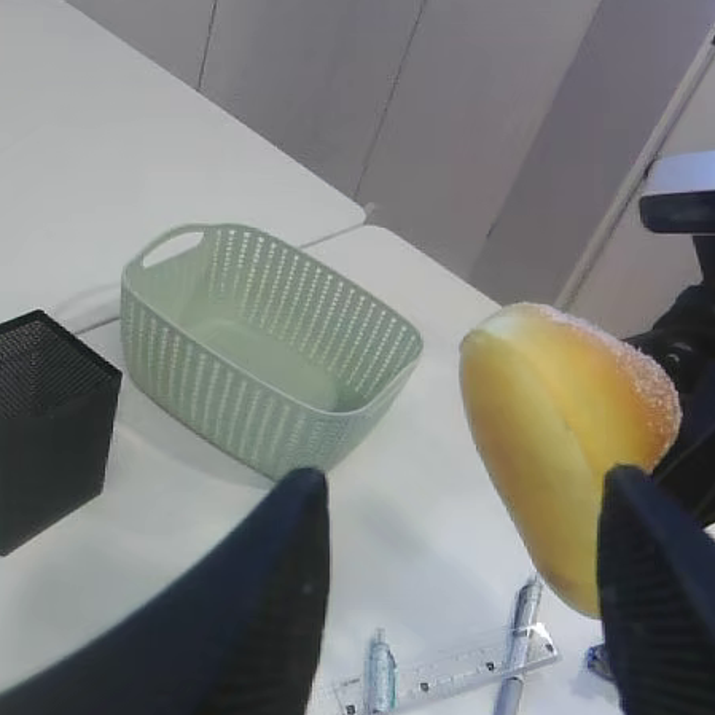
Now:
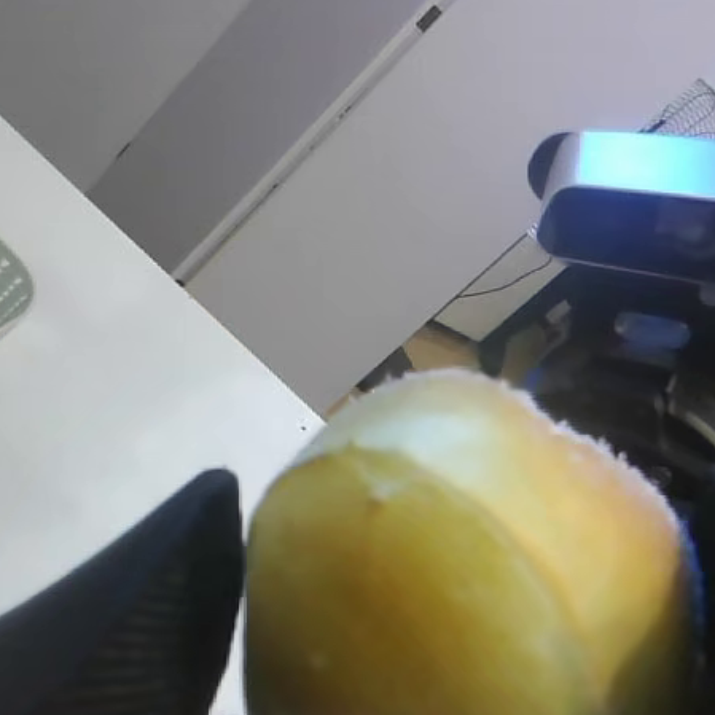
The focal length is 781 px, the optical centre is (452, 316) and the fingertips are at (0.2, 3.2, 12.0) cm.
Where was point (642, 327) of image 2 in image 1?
out of view
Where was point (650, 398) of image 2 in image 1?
[712, 306]
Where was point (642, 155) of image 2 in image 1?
[687, 171]
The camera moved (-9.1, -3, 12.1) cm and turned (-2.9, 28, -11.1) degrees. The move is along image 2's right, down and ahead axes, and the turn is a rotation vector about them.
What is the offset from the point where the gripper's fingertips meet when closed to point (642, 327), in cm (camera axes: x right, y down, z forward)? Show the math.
Same point in image 1: out of view, so can't triangulate
Depth by eye ≈ 19.8 cm
Right of the camera = (x - centre x) × depth / focal length = (642 - 452) × 19.8 / 781 = 4.8 cm
Down from the camera = (y - centre y) × depth / focal length = (327 - 316) × 19.8 / 781 = 0.3 cm
Offset = (right, down, depth) - fingertips = (4.8, 0.3, 19.8) - (0.2, 3.2, 12.0) = (4.6, -2.9, 7.8) cm
Between the fingers? no
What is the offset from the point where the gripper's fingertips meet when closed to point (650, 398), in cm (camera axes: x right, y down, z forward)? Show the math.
Same point in image 1: (712, 306)
Lens distortion: small
Corrected for the turn = (712, 306) rotated by (2.9, -28, 11.1) degrees = (323, 279)
Parallax in x = 323 - 650 = -327 px
Pixels from centre = 323 - 452 = -129 px
Depth = (focal length × move right - pixels from centre × move ahead) / parallax = (781 × (-9.1) - (-129) × 12.1) / (-327) = (-7107.1 - (-1560.9)) / (-327) = -5546.2 / (-327) = 17.0 cm
Right of the camera = (x - centre x) × depth / focal length = (650 - 452) × 17.0 / 781 = 4.3 cm
Down from the camera = (y - centre y) × depth / focal length = (398 - 316) × 17.0 / 781 = 1.8 cm
Offset = (right, down, depth) - fingertips = (4.3, 1.8, 17.0) - (0.2, 3.2, 12.0) = (4.1, -1.4, 5.0) cm
Between the fingers? no
